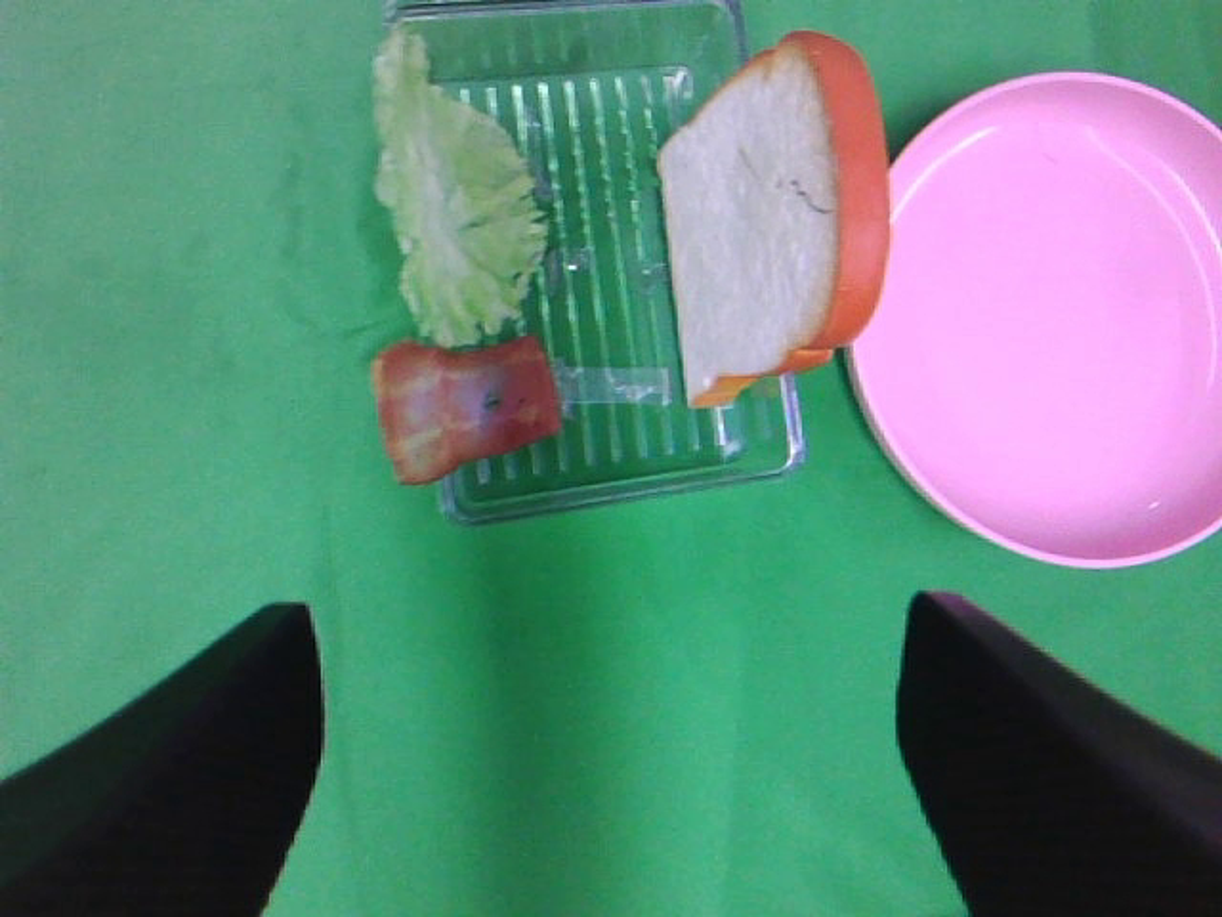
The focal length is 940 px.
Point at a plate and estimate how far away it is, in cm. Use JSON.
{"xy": [1033, 362], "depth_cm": 41.6}
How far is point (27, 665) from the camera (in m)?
0.345
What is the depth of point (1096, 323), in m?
0.422
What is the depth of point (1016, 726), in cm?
9.2
